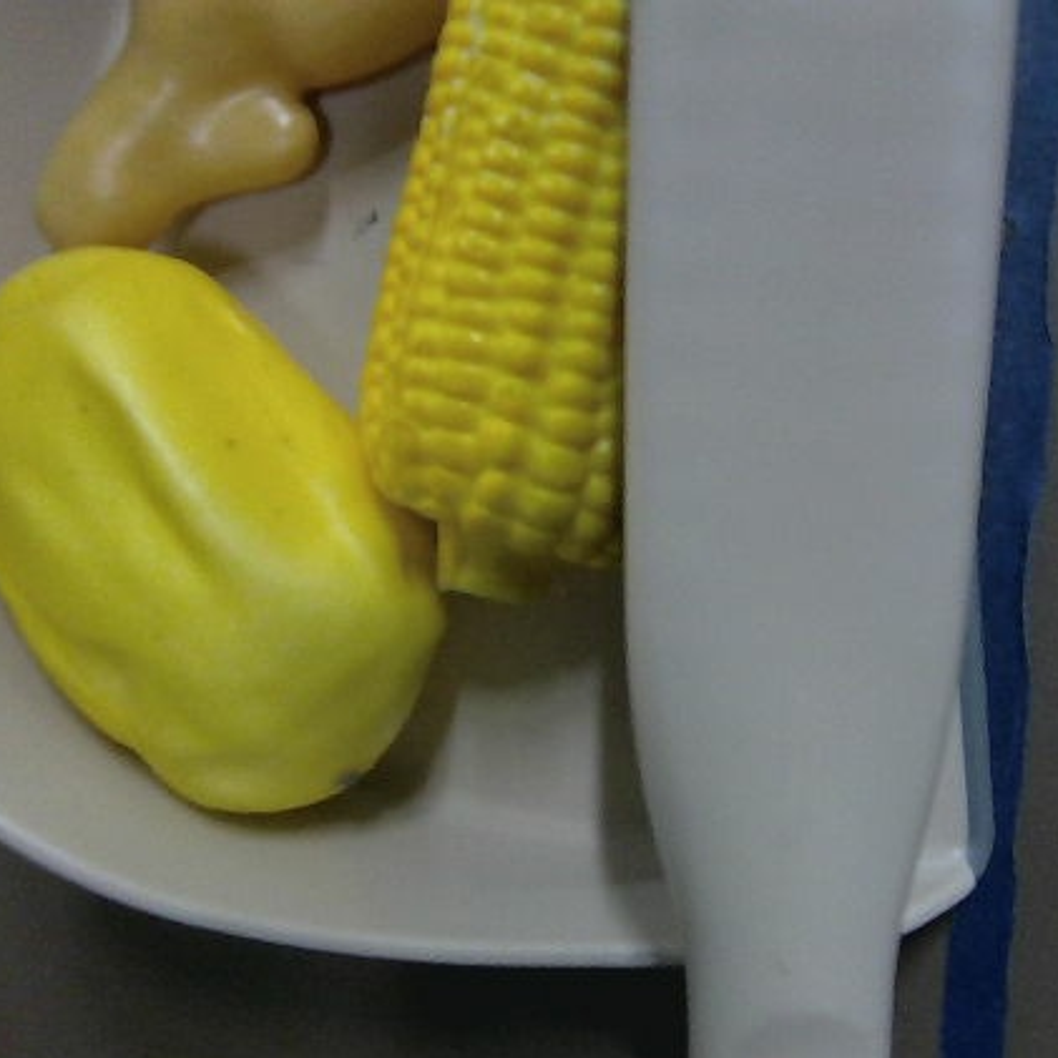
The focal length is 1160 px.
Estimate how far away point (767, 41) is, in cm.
11.6
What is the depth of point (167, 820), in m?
0.173
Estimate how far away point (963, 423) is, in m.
0.122
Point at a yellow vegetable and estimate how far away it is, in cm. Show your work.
Location: (194, 551)
Edge pixels: (42, 662), (325, 394)
Size in the image = √((325 − 42)² + (662 − 394)²) = 390 px
Real size ≈ 5.8 cm
Depth = focal length × real size / size in the image = 1160 × 5.8 / 390 = 17.3 cm
